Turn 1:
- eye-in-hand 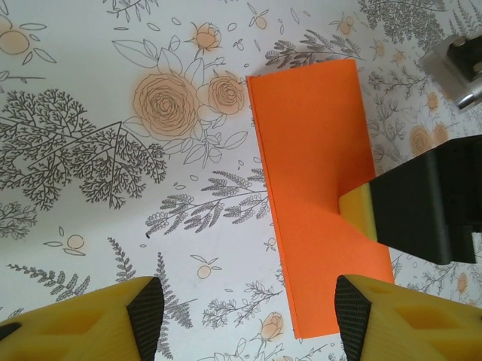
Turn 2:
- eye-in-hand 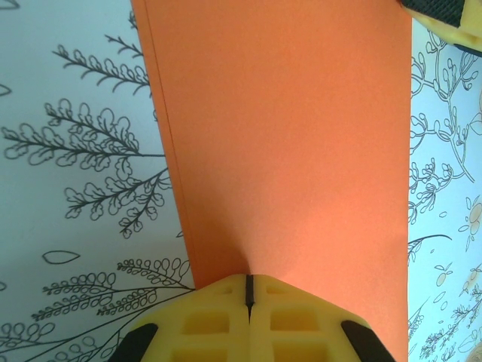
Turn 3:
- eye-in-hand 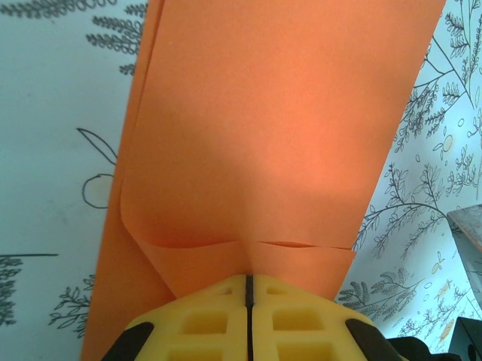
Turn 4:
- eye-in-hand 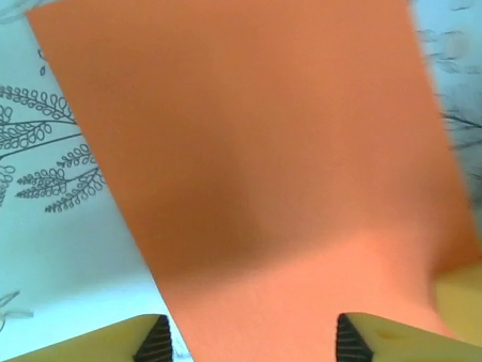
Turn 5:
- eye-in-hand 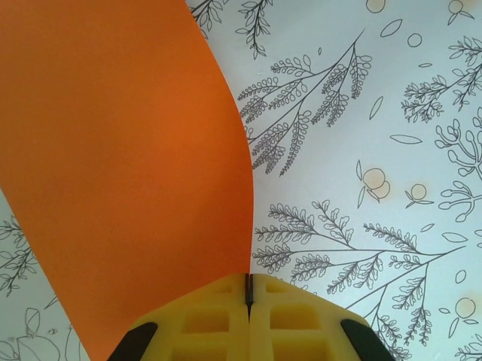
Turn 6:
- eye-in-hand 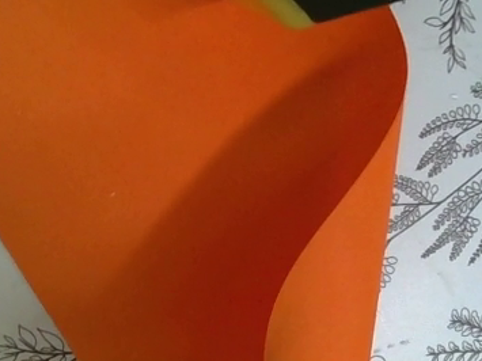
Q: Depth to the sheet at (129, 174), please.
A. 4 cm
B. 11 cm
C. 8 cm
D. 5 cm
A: B. 11 cm
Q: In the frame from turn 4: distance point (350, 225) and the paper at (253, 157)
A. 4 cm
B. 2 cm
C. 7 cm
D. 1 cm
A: A. 4 cm
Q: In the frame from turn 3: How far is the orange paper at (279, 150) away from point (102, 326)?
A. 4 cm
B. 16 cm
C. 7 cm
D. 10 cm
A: C. 7 cm
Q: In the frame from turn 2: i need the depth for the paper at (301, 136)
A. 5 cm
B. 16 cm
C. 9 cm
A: C. 9 cm
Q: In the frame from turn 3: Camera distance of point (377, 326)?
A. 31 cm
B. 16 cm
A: B. 16 cm
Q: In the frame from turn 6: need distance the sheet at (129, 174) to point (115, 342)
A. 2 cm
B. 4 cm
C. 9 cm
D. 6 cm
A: B. 4 cm
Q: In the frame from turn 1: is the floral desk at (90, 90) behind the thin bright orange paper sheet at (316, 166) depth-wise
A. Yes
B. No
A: B. No
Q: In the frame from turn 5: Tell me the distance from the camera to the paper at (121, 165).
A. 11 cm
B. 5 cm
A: A. 11 cm
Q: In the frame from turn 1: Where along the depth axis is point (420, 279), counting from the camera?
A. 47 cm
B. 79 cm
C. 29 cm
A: C. 29 cm
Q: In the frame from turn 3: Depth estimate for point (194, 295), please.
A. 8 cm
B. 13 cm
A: A. 8 cm
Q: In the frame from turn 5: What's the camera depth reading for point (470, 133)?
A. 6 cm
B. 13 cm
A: B. 13 cm
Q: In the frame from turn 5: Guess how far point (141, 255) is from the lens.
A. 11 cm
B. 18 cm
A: A. 11 cm
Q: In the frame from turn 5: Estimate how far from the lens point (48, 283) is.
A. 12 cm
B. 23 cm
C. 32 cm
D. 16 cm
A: A. 12 cm
